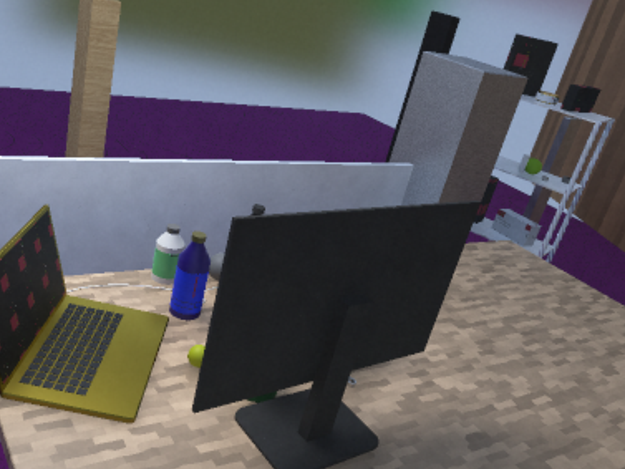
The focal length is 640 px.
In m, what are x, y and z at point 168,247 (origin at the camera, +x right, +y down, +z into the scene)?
(-0.323, 0.030, 1.416)

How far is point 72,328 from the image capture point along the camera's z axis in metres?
1.19

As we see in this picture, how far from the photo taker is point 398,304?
43.73 inches

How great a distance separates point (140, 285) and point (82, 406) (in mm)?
435

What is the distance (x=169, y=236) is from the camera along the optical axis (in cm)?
142.3

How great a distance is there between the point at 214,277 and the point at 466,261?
0.89 m

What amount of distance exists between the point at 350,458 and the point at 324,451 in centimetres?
4.8

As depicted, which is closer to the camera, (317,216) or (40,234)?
(317,216)

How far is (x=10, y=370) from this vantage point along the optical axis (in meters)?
1.02

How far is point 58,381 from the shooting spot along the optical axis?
1.05m

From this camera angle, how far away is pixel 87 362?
111.4 centimetres

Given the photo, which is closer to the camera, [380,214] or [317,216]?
[317,216]

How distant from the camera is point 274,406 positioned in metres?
1.14

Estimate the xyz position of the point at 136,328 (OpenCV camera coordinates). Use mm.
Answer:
(-348, 188, 1246)

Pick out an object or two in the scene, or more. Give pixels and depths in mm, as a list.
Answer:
- monitor [319, 319]: 993 mm
- laptop [60, 332]: 1172 mm
- bottle [166, 256]: 1423 mm

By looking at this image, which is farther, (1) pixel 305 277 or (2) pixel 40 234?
(2) pixel 40 234

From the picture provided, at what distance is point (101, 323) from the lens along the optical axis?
4.032 feet

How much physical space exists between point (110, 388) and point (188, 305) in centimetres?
29.4
